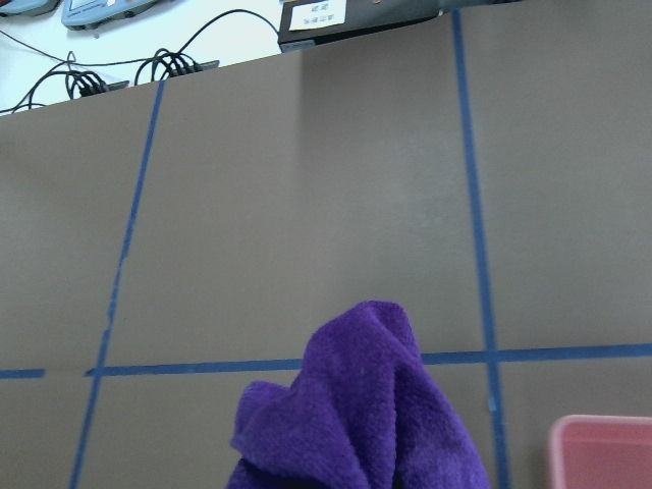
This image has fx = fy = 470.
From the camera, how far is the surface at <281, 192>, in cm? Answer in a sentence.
Seen from the camera, the surface at <281, 192> lies at a depth of 53.3 cm.
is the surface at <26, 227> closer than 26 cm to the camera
no
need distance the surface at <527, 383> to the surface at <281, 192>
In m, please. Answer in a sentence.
The Euclidean distance from the surface at <527, 383> to the surface at <281, 192> measures 0.313 m.
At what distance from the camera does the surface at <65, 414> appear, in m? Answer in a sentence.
From the viewpoint of this photo, the surface at <65, 414> is 0.495 m away.
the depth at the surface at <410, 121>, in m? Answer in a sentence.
In camera coordinates, the surface at <410, 121> has a depth of 0.522 m.
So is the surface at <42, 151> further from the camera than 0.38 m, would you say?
yes
